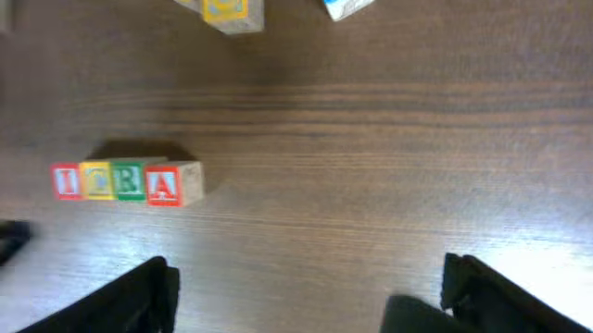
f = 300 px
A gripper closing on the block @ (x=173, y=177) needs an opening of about 4cm.
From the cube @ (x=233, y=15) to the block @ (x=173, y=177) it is 12cm.
